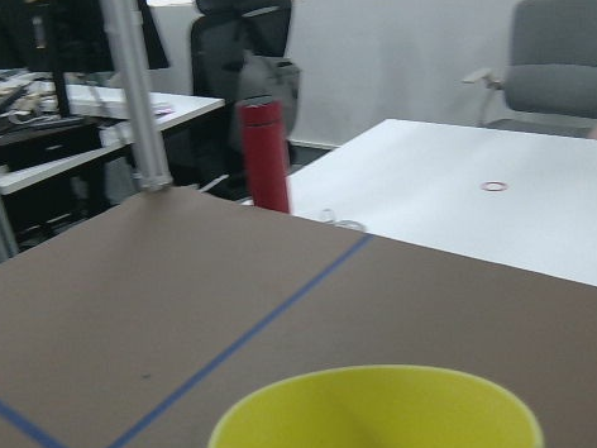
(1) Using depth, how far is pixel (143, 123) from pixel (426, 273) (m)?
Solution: 0.503 metres
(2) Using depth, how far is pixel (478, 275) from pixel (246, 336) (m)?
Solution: 0.252 metres
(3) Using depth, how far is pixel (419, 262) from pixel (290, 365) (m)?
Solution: 0.206 metres
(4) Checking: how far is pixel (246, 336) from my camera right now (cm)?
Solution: 58.3 centimetres
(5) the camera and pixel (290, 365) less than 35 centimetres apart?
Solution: no
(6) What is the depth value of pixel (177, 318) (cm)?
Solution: 62.8 centimetres
